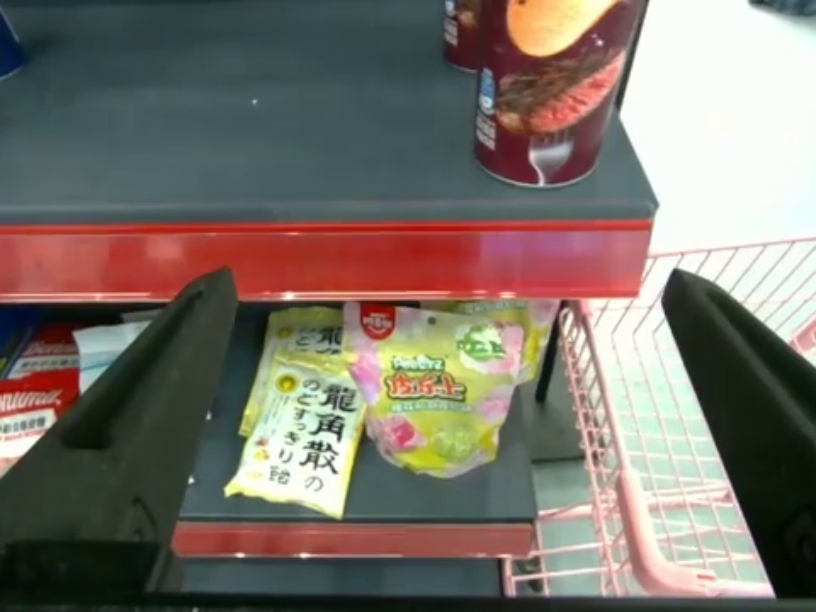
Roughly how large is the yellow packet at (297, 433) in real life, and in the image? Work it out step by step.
Real size ≈ 15.8 cm
Edge pixels: (283, 502), (312, 367)
Apparent size = √((312 - 283)² + (502 - 367)²) = 138 px
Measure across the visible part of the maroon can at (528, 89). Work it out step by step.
Real size ≈ 6.0 cm
Edge pixels: (478, 87), (613, 94)
Apparent size = √((613 - 478)² + (94 - 87)²) = 135 px
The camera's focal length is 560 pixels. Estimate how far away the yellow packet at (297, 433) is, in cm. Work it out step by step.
Depth = focal length × real size / apparent size = 560 × 15.8 / 138 = 64.1 cm
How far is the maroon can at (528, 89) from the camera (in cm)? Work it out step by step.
Depth = focal length × real size / apparent size = 560 × 6.0 / 135 = 24.9 cm
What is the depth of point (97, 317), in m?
0.749
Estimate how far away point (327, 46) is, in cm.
40.6
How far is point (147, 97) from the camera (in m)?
0.360
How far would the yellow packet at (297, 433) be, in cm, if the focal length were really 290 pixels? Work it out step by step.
Depth = focal length × real size / apparent size = 290 × 15.8 / 138 = 33.2 cm
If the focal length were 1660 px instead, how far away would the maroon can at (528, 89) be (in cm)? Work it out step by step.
Depth = focal length × real size / apparent size = 1660 × 6.0 / 135 = 73.8 cm
